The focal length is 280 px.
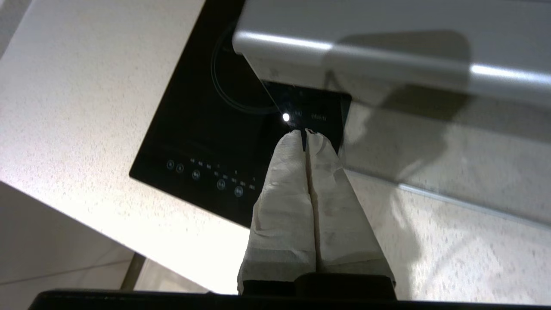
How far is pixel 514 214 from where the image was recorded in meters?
0.305

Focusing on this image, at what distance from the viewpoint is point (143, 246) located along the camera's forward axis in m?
0.413

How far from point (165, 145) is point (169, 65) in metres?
0.146

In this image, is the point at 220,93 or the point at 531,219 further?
the point at 220,93

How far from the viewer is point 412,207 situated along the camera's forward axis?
1.092 feet

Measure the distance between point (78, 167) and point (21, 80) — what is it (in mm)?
271

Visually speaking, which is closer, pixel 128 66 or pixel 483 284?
pixel 483 284

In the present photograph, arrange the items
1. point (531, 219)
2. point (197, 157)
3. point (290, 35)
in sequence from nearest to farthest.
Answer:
point (290, 35), point (531, 219), point (197, 157)

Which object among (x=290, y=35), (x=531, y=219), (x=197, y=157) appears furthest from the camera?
(x=197, y=157)

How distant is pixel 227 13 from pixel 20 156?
1.555ft

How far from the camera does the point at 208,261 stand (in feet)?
1.249

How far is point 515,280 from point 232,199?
33.9 cm

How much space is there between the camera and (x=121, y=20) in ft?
1.764

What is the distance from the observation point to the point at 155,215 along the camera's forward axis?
1.378 ft

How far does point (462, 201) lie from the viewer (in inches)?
12.58

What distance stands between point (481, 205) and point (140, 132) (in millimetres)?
493

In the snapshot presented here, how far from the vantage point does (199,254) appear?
386mm

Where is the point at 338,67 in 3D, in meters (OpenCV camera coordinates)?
(0.024, -0.033, 0.106)

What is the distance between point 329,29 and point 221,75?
0.363 m

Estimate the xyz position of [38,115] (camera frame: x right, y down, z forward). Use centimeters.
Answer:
(-46.3, -7.7, 53.8)

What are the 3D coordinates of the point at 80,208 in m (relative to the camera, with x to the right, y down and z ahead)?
(-0.327, 0.089, 0.460)

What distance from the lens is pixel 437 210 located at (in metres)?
0.326

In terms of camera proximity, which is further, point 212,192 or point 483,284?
point 212,192
